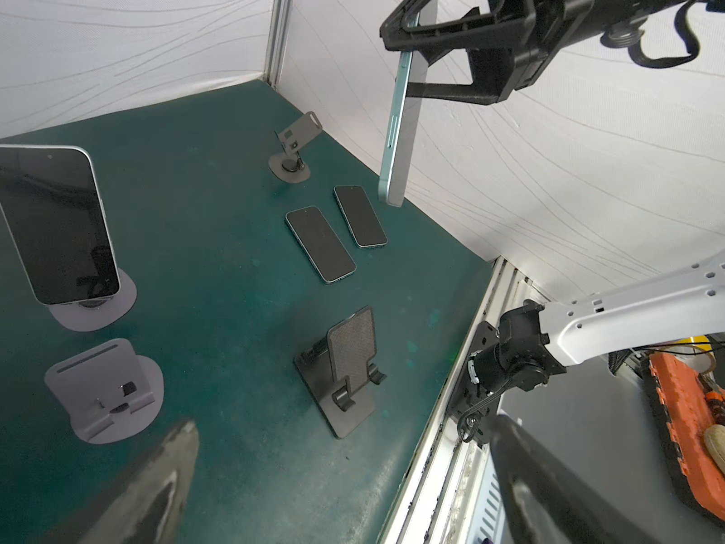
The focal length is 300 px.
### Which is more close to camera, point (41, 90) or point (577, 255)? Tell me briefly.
From the camera's viewpoint, the closer of point (41, 90) and point (577, 255) is point (41, 90).

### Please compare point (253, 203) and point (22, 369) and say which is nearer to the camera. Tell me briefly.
Of point (253, 203) and point (22, 369), the one in front from the camera's view is point (22, 369).

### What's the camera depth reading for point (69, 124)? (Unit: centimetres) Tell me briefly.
Looking through the camera, point (69, 124) is about 45.2cm away.

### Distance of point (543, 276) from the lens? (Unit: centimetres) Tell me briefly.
The z-distance from the camera to point (543, 276) is 70.6cm.

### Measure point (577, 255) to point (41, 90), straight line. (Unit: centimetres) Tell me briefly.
The distance of point (577, 255) from point (41, 90) is about 96.9cm.

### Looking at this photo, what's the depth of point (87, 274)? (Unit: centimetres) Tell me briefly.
Point (87, 274) appears at a camera distance of 29.2cm.

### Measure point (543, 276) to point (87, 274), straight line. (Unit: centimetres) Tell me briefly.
A straight line from point (543, 276) to point (87, 274) would be 79.6cm long.

